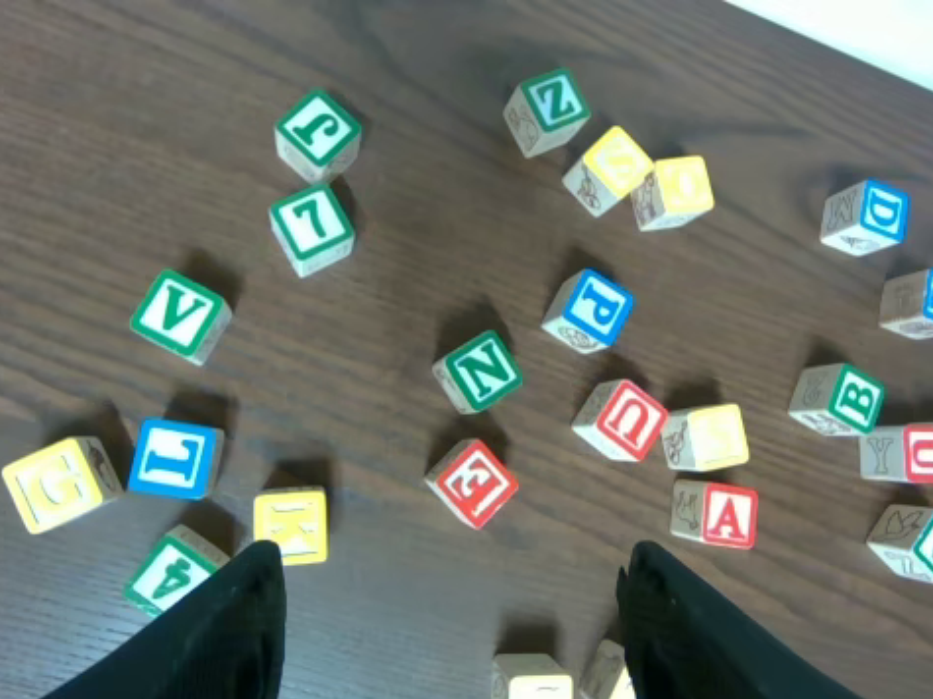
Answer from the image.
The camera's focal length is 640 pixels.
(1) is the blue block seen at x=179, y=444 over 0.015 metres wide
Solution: Yes.
